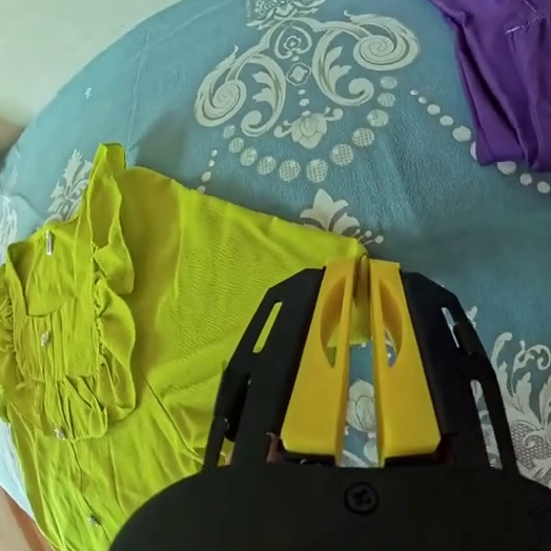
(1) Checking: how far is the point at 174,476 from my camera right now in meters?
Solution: 0.32 m
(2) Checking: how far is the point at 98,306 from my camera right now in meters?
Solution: 0.40 m
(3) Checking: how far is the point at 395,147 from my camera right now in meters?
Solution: 0.26 m
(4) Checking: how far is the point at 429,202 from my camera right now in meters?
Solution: 0.24 m
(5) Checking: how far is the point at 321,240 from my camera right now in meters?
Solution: 0.27 m
